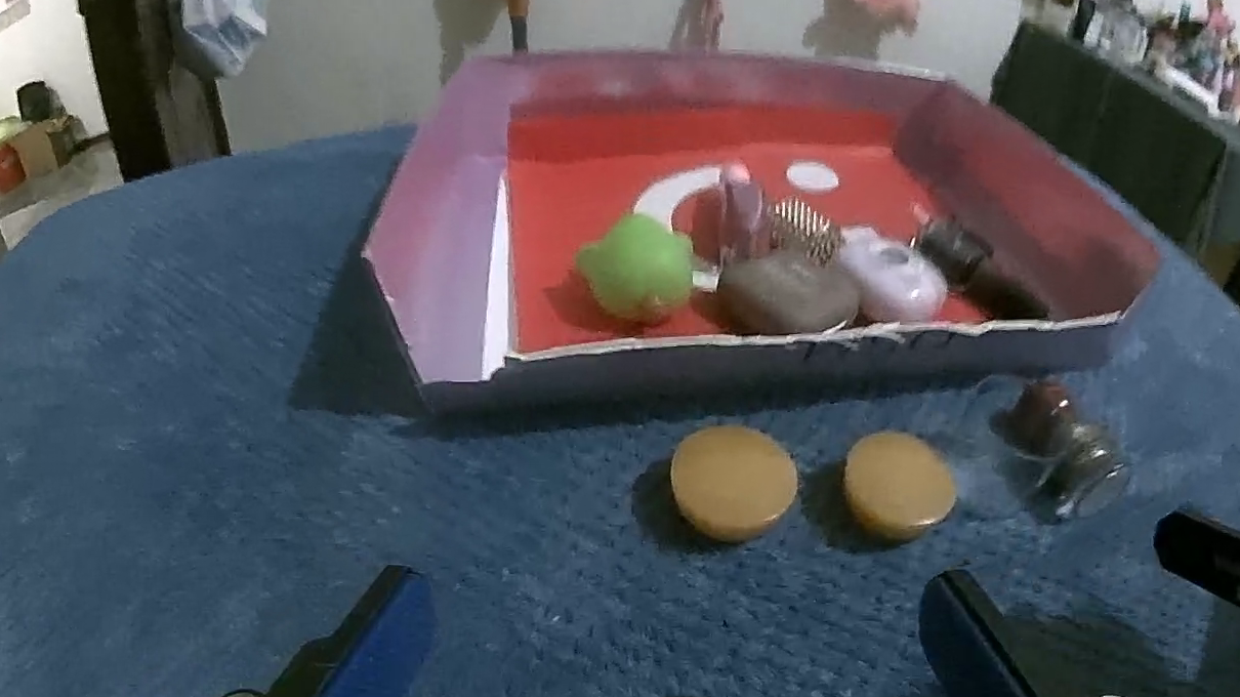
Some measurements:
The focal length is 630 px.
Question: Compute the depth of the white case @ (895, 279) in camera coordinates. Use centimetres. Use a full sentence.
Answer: The estimated depth of the white case @ (895, 279) from the camera is 25.2 centimetres.

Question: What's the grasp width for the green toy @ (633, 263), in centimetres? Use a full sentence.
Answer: For the green toy @ (633, 263), the width is 4.5 centimetres.

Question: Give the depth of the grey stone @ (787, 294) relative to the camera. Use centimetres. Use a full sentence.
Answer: The distance between the lens and the grey stone @ (787, 294) is 24.2 centimetres.

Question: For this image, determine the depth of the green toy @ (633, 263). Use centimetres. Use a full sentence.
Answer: Looking through the camera, the green toy @ (633, 263) is about 23.2 centimetres away.

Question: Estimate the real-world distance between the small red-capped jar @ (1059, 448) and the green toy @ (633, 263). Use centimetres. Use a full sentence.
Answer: The 3D distance between the small red-capped jar @ (1059, 448) and the green toy @ (633, 263) comes to 17.2 centimetres.

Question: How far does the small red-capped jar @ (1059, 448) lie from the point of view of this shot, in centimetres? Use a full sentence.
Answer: The camera is separated from the small red-capped jar @ (1059, 448) by 19.9 centimetres.

